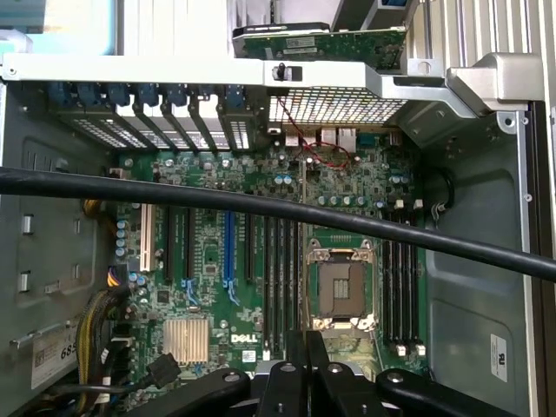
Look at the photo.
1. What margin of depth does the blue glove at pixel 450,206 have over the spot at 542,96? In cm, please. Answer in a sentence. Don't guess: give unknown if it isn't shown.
unknown
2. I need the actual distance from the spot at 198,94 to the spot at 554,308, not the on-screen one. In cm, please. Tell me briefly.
~27.5 centimetres
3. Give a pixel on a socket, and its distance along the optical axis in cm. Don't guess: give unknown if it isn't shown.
341,291, 35.6 centimetres
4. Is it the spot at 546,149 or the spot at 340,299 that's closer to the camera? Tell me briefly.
Closer: the spot at 546,149
